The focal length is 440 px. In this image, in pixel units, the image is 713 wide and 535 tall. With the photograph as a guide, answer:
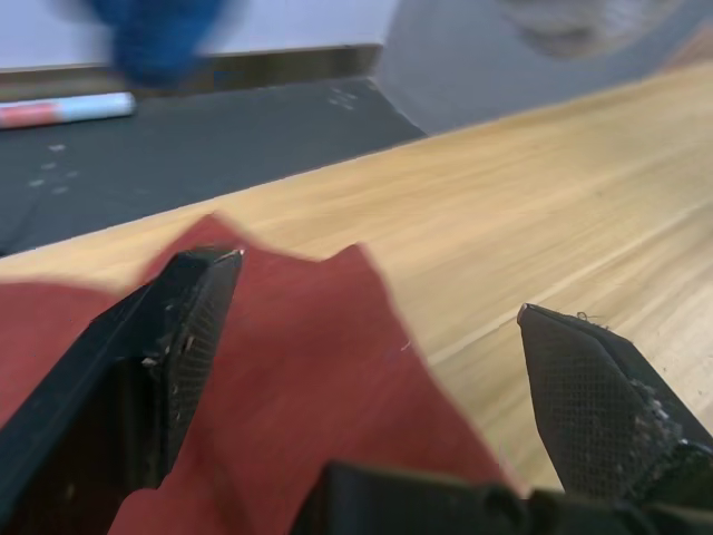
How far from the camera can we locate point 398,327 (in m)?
0.185

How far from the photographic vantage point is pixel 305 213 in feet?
0.702

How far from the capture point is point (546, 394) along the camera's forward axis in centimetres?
9.2

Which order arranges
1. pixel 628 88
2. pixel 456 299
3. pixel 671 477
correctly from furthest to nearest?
pixel 628 88
pixel 456 299
pixel 671 477

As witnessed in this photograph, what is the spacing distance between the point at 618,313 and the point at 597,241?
0.148ft

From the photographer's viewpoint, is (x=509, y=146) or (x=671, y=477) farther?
(x=509, y=146)

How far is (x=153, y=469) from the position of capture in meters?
0.069

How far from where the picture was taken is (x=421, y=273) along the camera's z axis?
20.4 centimetres

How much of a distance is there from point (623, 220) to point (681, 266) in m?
0.038

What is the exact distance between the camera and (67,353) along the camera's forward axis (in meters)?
0.061

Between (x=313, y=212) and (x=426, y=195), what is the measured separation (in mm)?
63

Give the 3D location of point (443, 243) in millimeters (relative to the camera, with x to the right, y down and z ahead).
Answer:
(44, -12, 218)

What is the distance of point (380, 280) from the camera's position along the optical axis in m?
0.198

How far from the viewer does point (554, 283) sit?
0.215 meters

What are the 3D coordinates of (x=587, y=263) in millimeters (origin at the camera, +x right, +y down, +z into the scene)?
(120, -3, 225)

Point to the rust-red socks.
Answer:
(277, 379)

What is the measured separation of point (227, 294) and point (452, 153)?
19.9 centimetres
